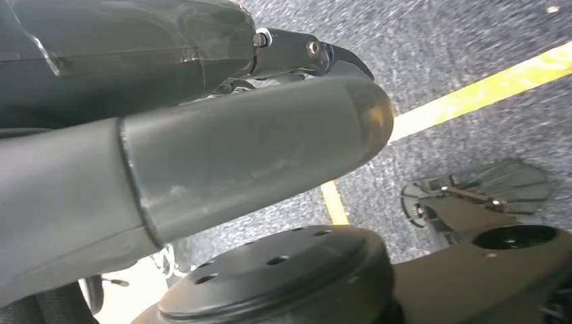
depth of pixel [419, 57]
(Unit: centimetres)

Around 54.7 cm

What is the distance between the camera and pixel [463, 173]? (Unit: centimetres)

Around 52.2 cm

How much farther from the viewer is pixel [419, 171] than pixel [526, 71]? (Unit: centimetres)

Around 12.9 cm

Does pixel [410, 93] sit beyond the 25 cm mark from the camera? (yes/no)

Yes

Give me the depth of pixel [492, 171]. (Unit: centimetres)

Around 48.6 cm

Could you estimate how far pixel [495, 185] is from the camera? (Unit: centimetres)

Around 48.5 cm

